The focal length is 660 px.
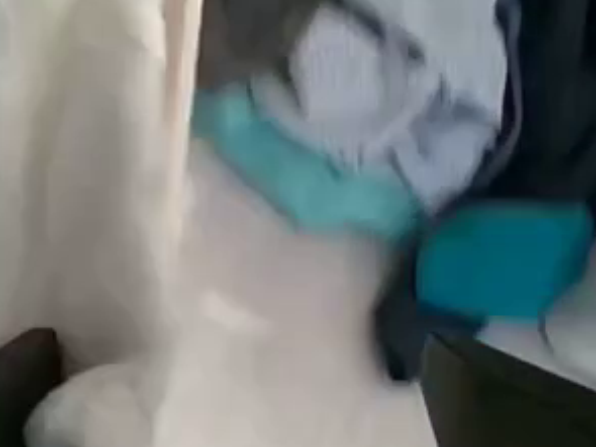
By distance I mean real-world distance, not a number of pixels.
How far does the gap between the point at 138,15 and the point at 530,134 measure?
34.5 centimetres

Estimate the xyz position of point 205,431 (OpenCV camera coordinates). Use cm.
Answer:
(-4.9, 10.8, 33.0)

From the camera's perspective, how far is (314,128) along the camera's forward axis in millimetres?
326

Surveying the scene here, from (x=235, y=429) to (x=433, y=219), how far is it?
17.5 centimetres

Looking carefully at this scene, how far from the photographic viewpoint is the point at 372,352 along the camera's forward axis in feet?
1.336

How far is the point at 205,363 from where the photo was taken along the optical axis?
0.338m

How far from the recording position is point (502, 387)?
0.298 ft

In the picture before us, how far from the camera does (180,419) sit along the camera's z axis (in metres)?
0.323

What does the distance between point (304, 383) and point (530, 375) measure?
29.0 centimetres

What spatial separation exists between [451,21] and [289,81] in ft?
0.315

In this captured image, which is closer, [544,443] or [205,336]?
[544,443]

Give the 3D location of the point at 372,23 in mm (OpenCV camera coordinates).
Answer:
(34, -96, 328)

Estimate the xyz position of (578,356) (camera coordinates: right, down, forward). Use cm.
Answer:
(18.3, 9.0, 46.3)

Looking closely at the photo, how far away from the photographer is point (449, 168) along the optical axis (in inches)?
15.49

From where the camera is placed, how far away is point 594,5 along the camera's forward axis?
0.421m

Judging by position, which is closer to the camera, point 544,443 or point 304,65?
point 544,443

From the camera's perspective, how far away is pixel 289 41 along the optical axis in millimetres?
326

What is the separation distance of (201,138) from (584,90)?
0.792ft

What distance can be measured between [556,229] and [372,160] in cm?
14.6

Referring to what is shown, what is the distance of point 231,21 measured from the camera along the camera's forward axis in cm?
32.5

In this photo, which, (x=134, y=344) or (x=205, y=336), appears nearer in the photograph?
(x=134, y=344)
